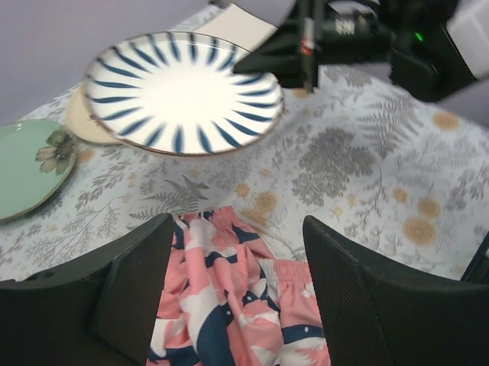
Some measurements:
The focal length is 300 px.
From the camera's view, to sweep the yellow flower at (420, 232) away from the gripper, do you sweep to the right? yes
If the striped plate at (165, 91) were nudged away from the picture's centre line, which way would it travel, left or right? left
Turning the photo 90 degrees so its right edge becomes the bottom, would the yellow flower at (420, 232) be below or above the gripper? below
